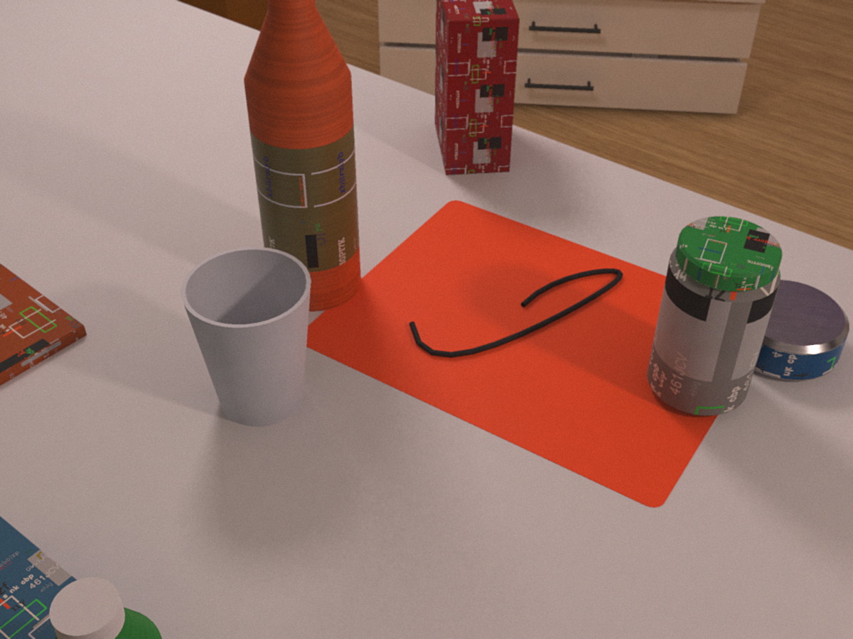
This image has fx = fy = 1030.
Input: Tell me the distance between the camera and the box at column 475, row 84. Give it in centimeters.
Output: Somewhere near 91.7cm.
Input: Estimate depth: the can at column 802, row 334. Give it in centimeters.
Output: It's 75.3cm away.
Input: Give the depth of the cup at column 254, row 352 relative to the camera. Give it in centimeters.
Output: 67.0cm or so.
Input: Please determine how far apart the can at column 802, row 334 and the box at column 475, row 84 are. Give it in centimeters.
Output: They're about 35.9cm apart.
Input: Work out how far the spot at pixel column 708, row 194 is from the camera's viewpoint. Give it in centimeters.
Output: I'd say 224.9cm.
